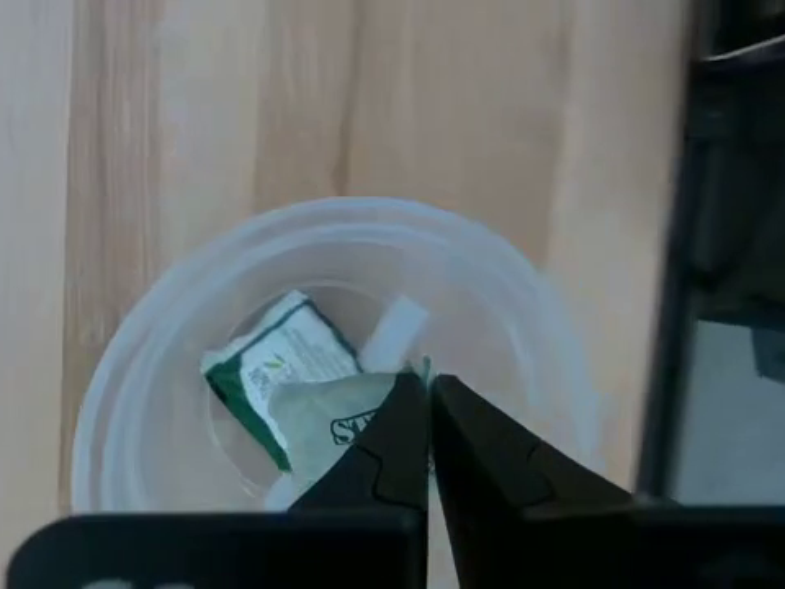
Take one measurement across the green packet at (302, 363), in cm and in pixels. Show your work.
Real span: about 3.4 cm
Edges: (239, 419), (339, 332)
Span in pixels = sqrt((339 - 239)^2 + (419 - 332)^2) = 133 px
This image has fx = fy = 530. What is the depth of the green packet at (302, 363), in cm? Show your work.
Distance from the camera = focal length * real span / span in pixels = 530 * 3.4 / 133 = 13.5 cm
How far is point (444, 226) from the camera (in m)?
0.157
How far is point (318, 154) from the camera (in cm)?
14.6
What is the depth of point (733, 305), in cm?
18.1
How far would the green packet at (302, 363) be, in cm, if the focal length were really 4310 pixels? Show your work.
Distance from the camera = focal length * real span / span in pixels = 4310 * 3.4 / 133 = 110.2 cm
